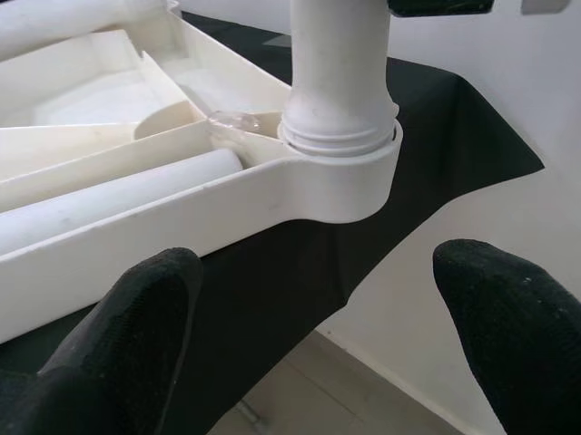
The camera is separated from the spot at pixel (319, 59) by eighteen centimetres.
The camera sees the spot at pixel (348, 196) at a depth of twenty-one centimetres.
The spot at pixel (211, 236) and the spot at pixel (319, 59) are ten centimetres apart.
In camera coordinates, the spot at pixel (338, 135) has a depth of eighteen centimetres.
